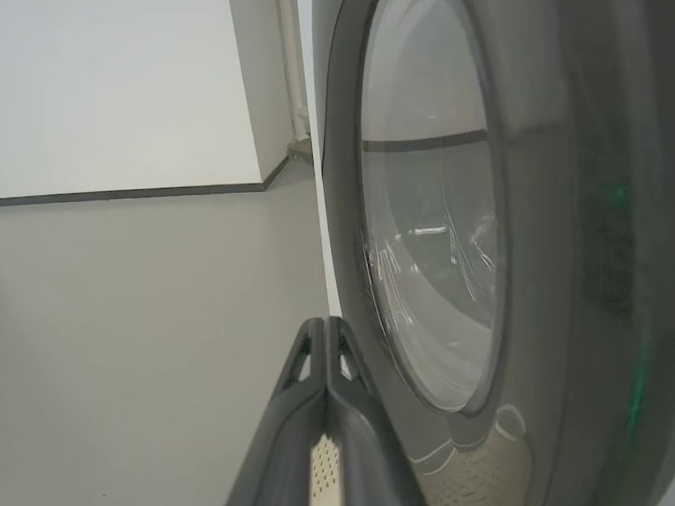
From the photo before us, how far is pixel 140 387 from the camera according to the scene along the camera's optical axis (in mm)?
706

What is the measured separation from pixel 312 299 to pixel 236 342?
0.209 m

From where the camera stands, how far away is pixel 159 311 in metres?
0.907

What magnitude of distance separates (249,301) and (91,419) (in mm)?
397

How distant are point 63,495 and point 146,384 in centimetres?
21.6

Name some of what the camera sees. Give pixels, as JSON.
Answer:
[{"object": "white wall", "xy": [41, 84]}]

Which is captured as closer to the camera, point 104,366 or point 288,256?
point 104,366

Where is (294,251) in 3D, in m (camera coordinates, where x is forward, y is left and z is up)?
(1.132, 0.125, 0.006)

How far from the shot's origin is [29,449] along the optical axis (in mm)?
593

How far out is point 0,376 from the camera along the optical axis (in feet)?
2.399

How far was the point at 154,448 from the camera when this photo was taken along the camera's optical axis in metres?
0.599

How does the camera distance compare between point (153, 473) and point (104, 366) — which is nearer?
point (153, 473)

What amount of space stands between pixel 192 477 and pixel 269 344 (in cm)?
29.3

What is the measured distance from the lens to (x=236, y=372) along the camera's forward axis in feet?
2.401

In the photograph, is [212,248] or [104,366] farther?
[212,248]

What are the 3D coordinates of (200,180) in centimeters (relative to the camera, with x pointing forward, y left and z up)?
(153.4, 54.4, 29.0)

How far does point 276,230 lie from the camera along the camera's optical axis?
124.8 centimetres

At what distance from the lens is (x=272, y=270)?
1.040 m
